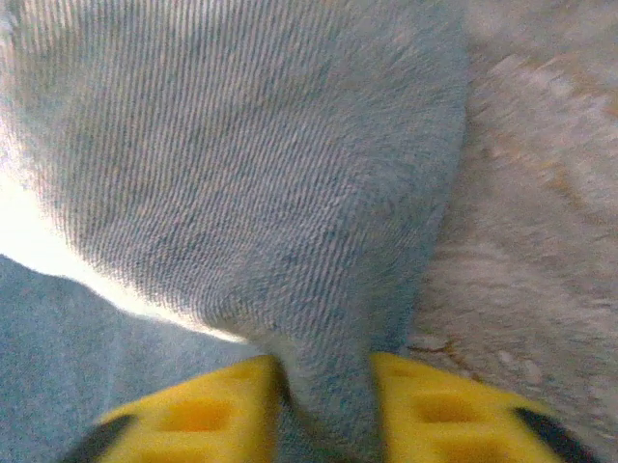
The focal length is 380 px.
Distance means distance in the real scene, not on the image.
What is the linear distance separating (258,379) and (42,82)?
10.0 cm

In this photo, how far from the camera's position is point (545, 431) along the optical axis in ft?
0.18

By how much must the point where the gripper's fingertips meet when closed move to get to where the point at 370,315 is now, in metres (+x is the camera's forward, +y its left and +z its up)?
(0.004, -0.013, 0.014)

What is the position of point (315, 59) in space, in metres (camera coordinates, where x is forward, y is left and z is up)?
(0.101, 0.000, 0.046)

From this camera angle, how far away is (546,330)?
8.7 centimetres

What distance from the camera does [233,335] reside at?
97 mm

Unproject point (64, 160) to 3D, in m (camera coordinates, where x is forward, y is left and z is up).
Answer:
(0.104, 0.069, 0.020)

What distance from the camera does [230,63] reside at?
0.333 feet

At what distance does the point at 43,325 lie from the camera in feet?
0.56

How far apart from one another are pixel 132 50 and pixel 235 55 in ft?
0.09

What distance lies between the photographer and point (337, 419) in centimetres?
9.0

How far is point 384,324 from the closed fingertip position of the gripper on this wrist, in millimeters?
22

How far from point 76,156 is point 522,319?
0.12m

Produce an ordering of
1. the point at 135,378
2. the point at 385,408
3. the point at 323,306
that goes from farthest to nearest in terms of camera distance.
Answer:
1. the point at 135,378
2. the point at 323,306
3. the point at 385,408

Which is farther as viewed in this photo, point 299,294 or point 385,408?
point 299,294

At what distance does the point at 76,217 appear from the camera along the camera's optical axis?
104 millimetres

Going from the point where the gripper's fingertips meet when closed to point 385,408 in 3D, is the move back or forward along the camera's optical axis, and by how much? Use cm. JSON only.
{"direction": "back", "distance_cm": 2.3}

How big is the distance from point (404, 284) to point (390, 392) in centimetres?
3.6

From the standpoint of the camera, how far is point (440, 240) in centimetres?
9.9

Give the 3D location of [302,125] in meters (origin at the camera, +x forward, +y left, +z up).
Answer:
(0.100, 0.003, 0.028)

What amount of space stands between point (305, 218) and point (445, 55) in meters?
0.06

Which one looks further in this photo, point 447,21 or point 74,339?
point 74,339

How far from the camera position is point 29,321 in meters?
0.17

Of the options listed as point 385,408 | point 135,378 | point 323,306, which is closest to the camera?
point 385,408

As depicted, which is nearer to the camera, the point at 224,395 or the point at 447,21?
the point at 224,395

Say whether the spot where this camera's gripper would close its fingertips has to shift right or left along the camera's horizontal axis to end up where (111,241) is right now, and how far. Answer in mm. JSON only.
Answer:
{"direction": "left", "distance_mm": 56}
